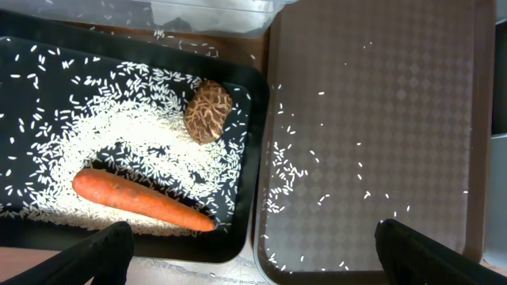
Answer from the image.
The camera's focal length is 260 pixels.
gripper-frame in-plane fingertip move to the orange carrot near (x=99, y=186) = left by 13.8 cm, down by 6.3 cm
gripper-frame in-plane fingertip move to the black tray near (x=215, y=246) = left by 4.0 cm, down by 14.0 cm
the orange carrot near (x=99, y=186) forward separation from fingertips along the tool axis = 11.6 cm
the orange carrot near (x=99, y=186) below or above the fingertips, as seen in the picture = above
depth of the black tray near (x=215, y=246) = 26.4 cm
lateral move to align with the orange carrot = left by 13.8 cm
